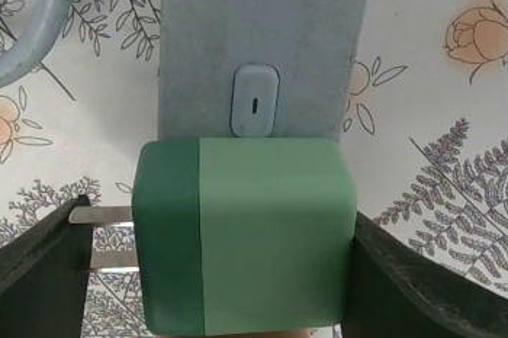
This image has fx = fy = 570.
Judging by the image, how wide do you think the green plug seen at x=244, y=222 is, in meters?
Approx. 0.046 m

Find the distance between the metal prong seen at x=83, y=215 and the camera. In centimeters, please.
Approx. 13.3 cm

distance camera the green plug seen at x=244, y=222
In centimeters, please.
Approx. 12.0 cm

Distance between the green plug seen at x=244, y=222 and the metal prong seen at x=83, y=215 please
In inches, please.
Approx. 1.5 in

